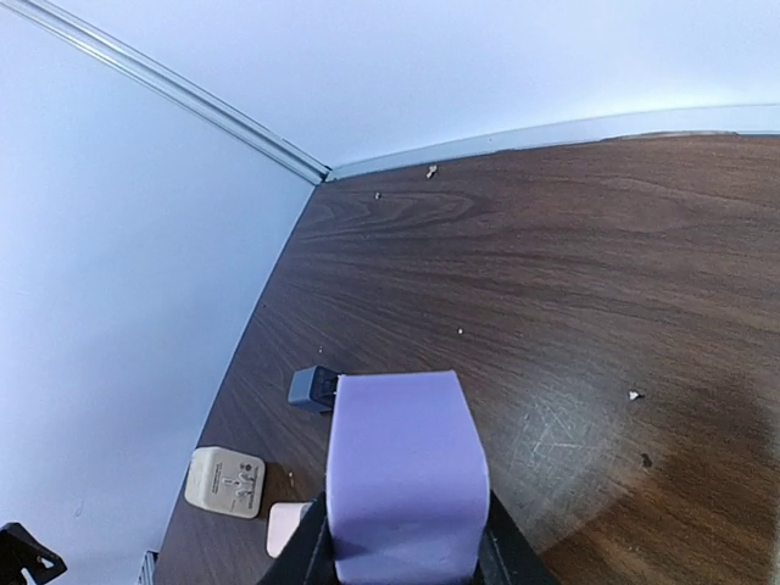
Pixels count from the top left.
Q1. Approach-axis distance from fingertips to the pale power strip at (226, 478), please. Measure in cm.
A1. 15.5

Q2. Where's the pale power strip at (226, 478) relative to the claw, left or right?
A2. left

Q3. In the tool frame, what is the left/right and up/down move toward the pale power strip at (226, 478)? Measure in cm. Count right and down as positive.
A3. -14.7, 18.4

